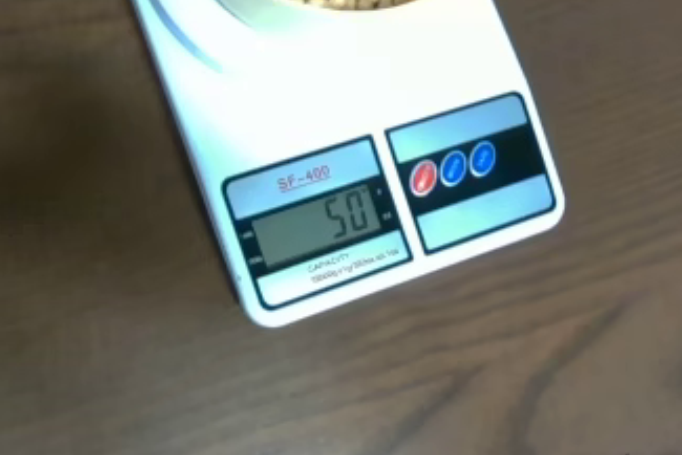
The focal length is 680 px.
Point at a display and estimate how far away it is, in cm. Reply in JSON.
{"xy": [324, 223], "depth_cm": 27.7}
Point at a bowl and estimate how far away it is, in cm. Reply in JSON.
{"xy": [271, 13], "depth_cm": 23.5}
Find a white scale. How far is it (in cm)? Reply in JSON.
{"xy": [361, 122], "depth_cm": 28.2}
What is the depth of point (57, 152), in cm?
28.3
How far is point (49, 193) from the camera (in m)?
0.280
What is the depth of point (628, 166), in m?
0.325
